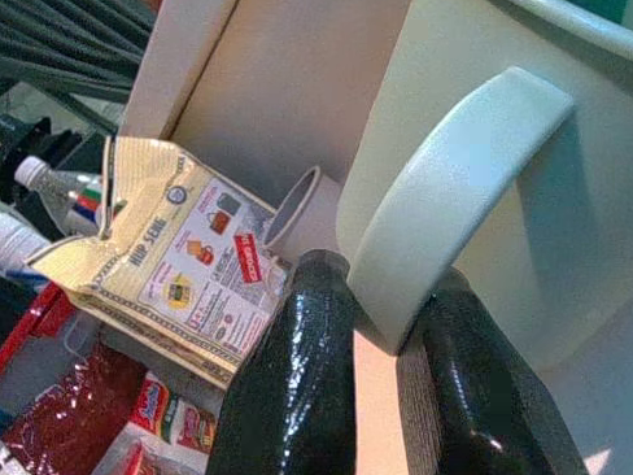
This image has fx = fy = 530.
| which nearer point (213, 139) vs point (561, 187) | Point (561, 187). |
| point (125, 282) camera depth | 16.4 inches. |
| camera-to-point (164, 361) distance | 21.6 inches. |
| camera range to point (70, 367) | 20.5 inches. |
| Distance (point (561, 187), point (200, 293)) | 14.8 inches. |
| Distance (point (125, 282), point (104, 175)) | 5.1 inches. |
| range point (213, 139) to point (164, 361) | 9.2 inches. |
